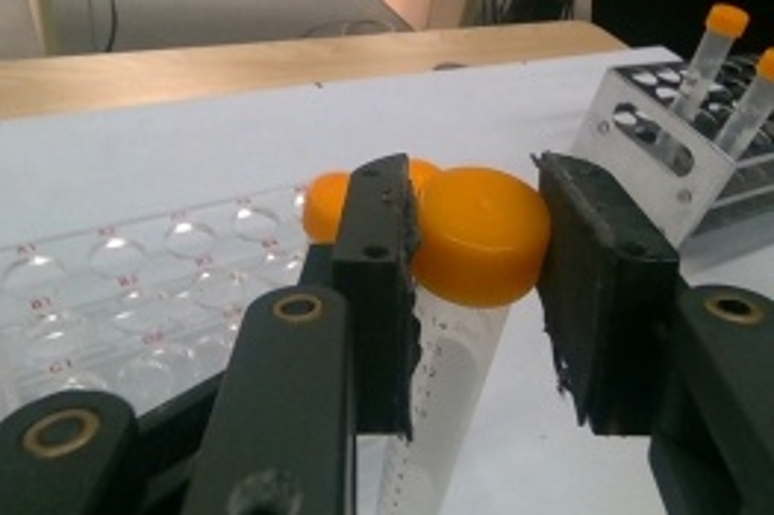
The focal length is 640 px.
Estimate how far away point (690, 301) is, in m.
0.07
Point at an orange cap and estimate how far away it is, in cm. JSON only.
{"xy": [481, 207], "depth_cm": 10.2}
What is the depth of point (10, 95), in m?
0.40
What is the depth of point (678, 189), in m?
0.38
